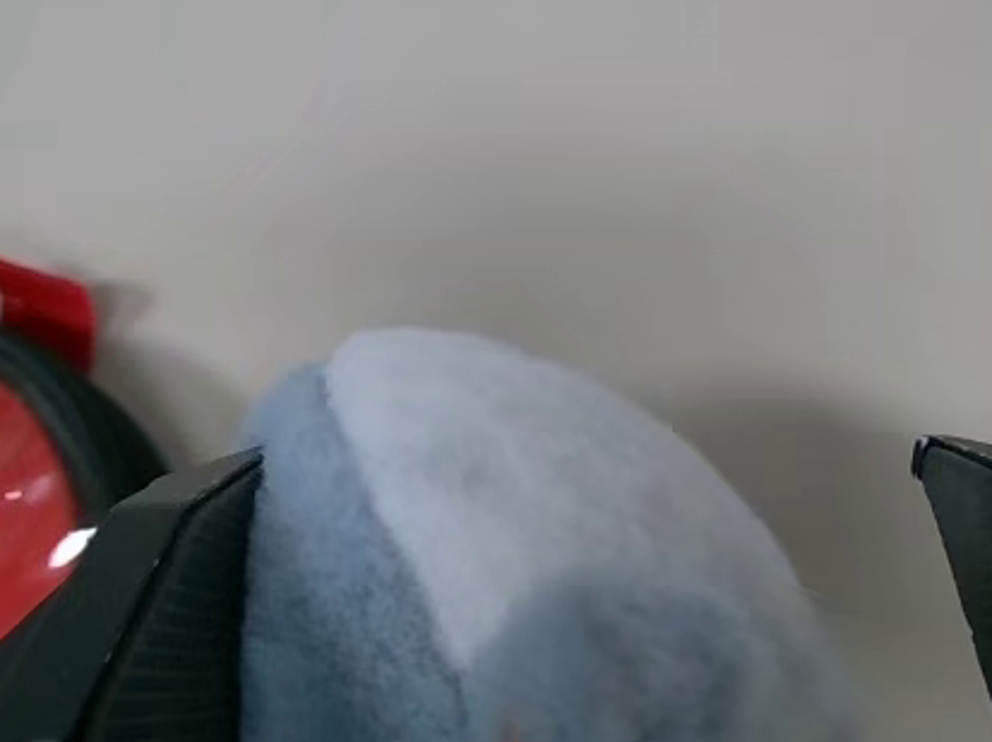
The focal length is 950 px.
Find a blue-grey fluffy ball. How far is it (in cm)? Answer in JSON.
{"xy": [520, 587], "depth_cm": 7.6}
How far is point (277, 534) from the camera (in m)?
0.086
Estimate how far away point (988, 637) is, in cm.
8.8
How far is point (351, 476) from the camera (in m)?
0.085
